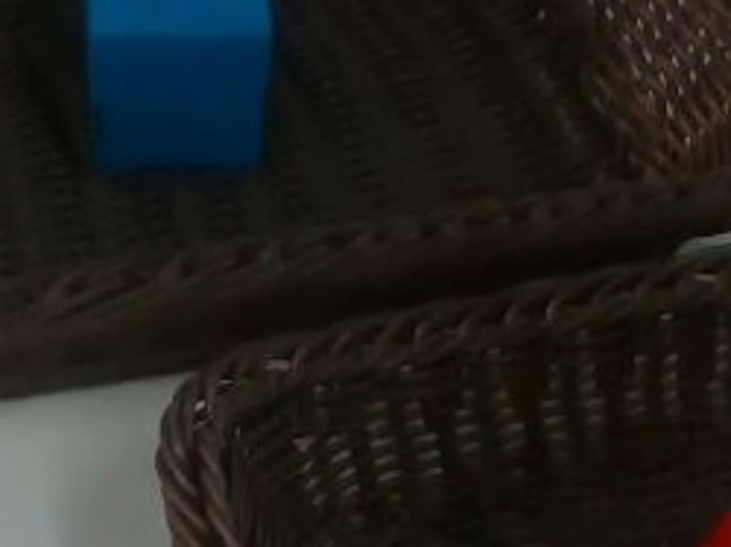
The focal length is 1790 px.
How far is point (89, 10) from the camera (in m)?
0.482
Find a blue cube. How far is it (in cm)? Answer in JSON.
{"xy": [179, 13], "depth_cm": 48.2}
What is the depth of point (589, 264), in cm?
46.6
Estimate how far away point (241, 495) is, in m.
0.423
